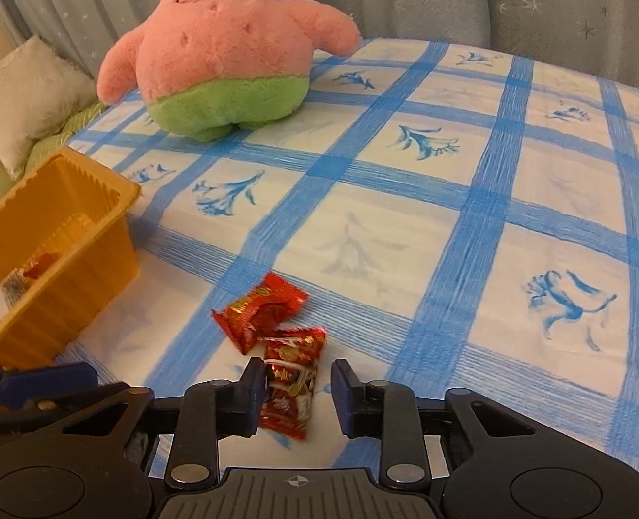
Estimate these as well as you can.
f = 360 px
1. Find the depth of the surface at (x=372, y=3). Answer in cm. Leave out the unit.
49.2
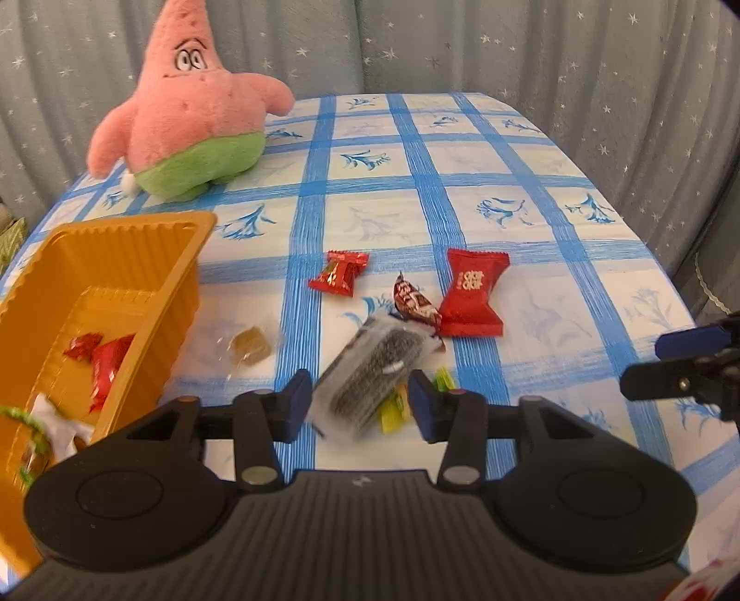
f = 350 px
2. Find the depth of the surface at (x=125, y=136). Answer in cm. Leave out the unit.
25.9
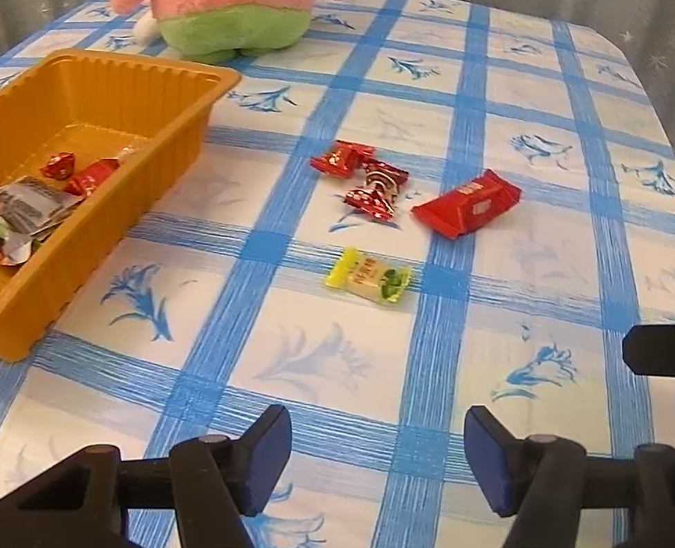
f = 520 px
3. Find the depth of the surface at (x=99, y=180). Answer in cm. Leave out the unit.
32.1
